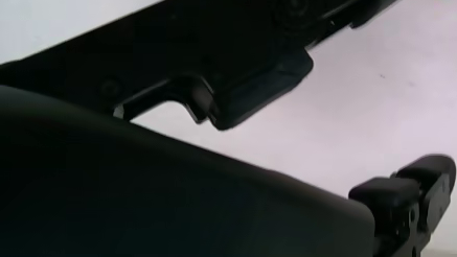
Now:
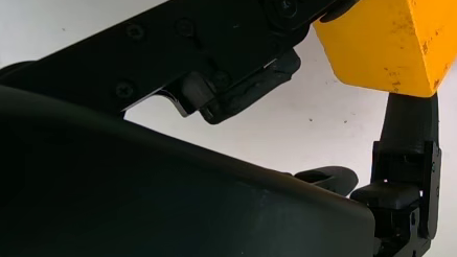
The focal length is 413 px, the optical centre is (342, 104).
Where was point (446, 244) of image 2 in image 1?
out of view
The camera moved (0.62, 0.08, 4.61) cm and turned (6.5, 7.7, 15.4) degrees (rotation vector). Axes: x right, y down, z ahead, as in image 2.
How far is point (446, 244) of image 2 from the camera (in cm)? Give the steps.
Same point in image 1: out of view, so can't triangulate
Depth ≈ 59.6 cm
